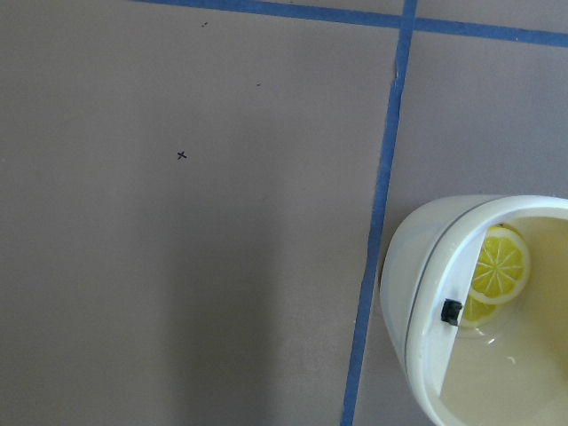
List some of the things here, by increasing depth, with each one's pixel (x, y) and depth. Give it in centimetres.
white plastic bowl: [516, 374]; 29.9 cm
yellow lemon slice: [501, 272]; 32.8 cm
yellow lemon slice: [476, 313]; 33.4 cm

